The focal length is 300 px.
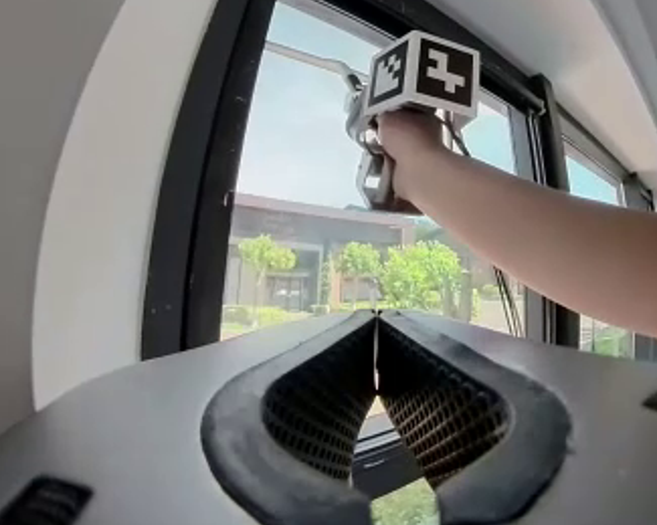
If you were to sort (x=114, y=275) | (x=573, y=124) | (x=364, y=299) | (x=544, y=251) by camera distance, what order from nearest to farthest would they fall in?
(x=544, y=251) → (x=114, y=275) → (x=364, y=299) → (x=573, y=124)

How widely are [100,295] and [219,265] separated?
0.396 ft

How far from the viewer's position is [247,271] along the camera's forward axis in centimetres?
44.9

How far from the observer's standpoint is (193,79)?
0.269 metres

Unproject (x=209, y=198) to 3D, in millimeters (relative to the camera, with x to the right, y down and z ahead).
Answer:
(-128, -63, 317)

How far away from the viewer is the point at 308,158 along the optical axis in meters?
0.484

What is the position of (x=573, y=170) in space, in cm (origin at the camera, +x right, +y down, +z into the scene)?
(107.3, -33.9, 104.5)

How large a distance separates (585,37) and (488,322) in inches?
31.91

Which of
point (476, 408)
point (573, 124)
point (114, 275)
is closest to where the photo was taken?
point (476, 408)

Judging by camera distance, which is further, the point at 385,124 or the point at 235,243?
the point at 235,243

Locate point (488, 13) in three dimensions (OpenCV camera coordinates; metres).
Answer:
(0.374, -0.570, 0.490)

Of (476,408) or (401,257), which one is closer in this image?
(476,408)

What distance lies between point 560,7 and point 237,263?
34.31 inches

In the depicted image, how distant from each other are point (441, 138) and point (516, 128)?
28.91 inches

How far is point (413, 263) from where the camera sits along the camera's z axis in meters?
0.602

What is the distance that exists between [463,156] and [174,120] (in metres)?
0.278

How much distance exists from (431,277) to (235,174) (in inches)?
17.87

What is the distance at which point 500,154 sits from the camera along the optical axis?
2.436ft

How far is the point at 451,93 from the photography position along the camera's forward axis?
0.649 feet

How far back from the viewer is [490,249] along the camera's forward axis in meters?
0.227

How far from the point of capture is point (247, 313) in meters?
0.451

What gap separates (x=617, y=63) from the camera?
0.536 m

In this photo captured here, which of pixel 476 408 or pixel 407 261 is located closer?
pixel 476 408
